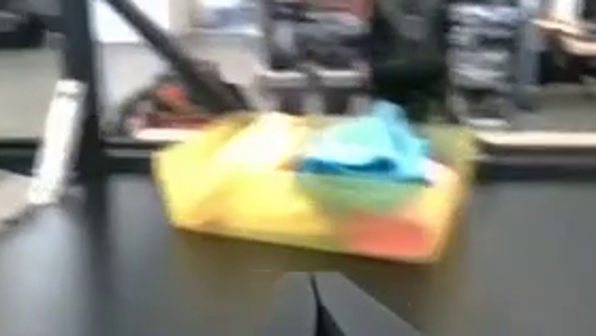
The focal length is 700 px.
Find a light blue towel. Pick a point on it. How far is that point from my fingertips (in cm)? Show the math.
Where the fingertips would meet: pixel (306, 300), depth ~ 10.9 cm
Light blue towel: pixel (368, 146), depth ~ 57.3 cm
Ahead = object depth - fingertip depth = 57.3 - 10.9 = 46.4 cm
Right of the fingertips ~ 9.6 cm
Down from the fingertips ~ -4.8 cm
Distance = sqrt(ahead**2 + right**2 + down**2) = sqrt(46.4**2 + 9.6**2 + (-4.8)**2) = 47.6 cm
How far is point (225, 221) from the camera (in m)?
0.589
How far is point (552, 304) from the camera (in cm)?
46.7
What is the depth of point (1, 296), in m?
0.512
